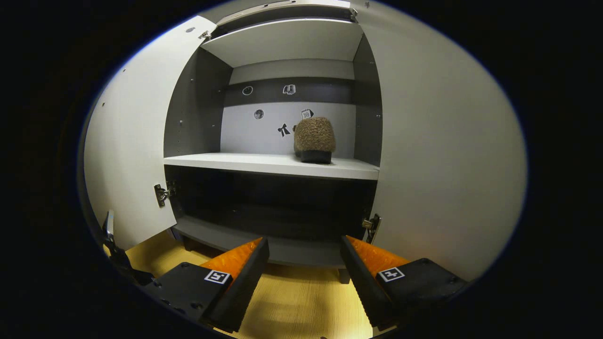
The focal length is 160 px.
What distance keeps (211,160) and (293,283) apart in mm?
368

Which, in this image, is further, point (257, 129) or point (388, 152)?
point (257, 129)

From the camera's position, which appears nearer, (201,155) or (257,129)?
(201,155)

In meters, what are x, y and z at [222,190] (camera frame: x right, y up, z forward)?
(-0.321, -0.078, 0.544)

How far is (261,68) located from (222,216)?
2.066 ft

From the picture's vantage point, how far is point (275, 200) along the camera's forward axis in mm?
532

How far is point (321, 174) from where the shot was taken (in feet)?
0.731

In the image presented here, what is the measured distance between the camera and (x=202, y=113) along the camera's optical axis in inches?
14.95

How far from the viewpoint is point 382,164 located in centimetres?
20.2

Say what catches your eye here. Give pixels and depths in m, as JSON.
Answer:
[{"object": "shelf", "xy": [271, 165], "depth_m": 0.227}]

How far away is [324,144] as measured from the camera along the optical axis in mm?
234

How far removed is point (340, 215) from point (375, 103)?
36.9 cm

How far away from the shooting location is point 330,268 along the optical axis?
22.7cm

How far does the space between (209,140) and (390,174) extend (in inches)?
21.21

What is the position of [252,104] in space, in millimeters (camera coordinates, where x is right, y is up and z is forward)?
(-181, 287, 477)

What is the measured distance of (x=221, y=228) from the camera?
0.319 m

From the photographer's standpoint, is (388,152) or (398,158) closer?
(398,158)

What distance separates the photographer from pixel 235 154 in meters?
0.400
